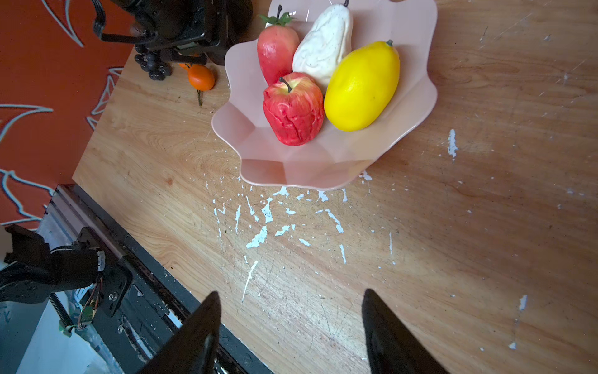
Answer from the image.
Picture-wise, does getting the fruit bowl @ (322, 164) to the smooth yellow lemon require moving it down or up?
up
What lateral direction should the gripper take to retreat from the smooth yellow lemon?
left
Using the fruit bowl @ (322, 164) as the anchor, which vertical direction in the image is the apple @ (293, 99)? Answer up or down.
up
Looking at this shot, is the fruit bowl @ (322, 164) on the left side of the fingertips?
No
